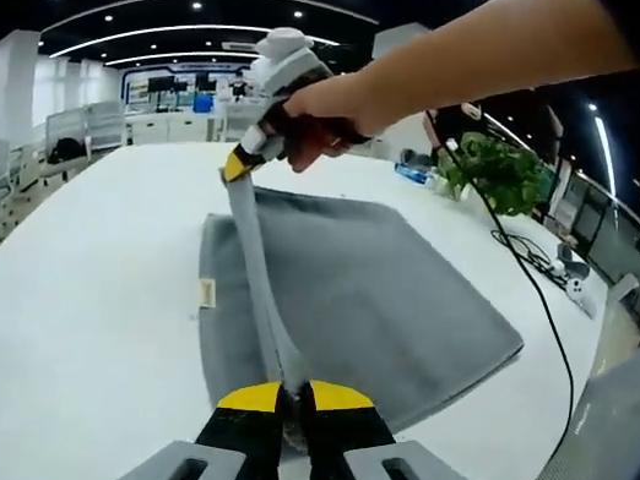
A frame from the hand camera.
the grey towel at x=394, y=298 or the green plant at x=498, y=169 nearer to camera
The grey towel

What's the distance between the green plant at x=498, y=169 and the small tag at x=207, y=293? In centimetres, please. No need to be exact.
Roughly 83 centimetres

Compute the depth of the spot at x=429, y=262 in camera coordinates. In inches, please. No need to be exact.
Roughly 15 inches

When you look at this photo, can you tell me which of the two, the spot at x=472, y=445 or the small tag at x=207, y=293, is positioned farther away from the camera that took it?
The small tag at x=207, y=293

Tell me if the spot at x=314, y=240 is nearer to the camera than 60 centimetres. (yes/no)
Yes

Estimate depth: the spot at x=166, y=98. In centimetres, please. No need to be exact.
Roughly 451 centimetres

